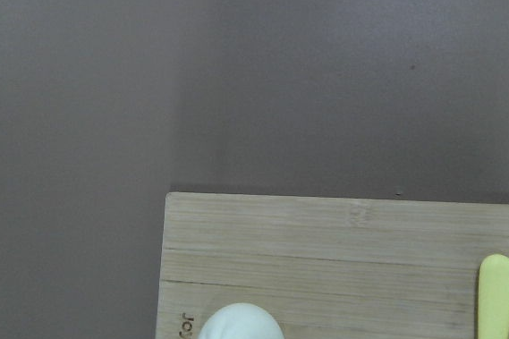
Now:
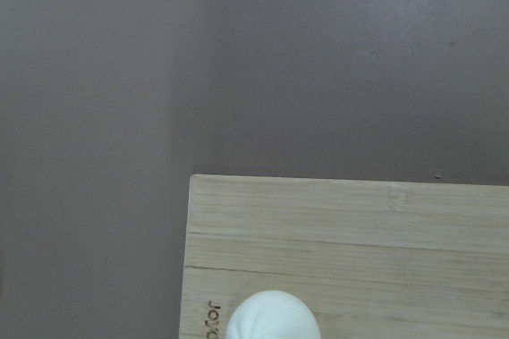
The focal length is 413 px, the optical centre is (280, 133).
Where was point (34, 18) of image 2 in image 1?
[21, 43]
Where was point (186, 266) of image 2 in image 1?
[162, 280]
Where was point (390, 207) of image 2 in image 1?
[352, 224]
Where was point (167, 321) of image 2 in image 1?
[145, 332]
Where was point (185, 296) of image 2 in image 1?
[161, 308]
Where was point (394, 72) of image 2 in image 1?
[358, 95]
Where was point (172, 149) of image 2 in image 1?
[150, 168]
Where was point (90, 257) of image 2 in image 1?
[73, 271]
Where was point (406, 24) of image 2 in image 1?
[369, 49]
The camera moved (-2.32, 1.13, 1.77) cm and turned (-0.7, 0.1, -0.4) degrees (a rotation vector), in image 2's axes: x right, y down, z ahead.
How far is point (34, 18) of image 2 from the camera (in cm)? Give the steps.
Same point in image 1: (21, 43)
Lens distortion: small
With the camera's turn undone = (21, 43) rotated by (0.7, -0.1, 0.4) degrees = (20, 36)
Parallax in y = 36 - 18 = 18 px
Pixels from centre = 36 - 133 = -97 px
Depth = (focal length * move down - pixels from centre * move ahead) / parallax = (413 * 1.13 - (-97) * 1.77) / 18 = (466.69 - (-171.69)) / 18 = 638.38 / 18 = 35.5 cm
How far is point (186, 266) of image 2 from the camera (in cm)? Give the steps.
Same point in image 1: (162, 280)
Lens distortion: small
With the camera's turn undone = (162, 280) rotated by (0.7, -0.1, 0.4) degrees = (161, 274)
Parallax in x = 161 - 186 = -25 px
Pixels from centre = 161 - 280 = -119 px
Depth = (focal length * move right - pixels from centre * move ahead) / parallax = (413 * (-2.32) - (-119) * 1.77) / (-25) = (-958.16 - (-210.63)) / (-25) = -747.53 / (-25) = 29.9 cm
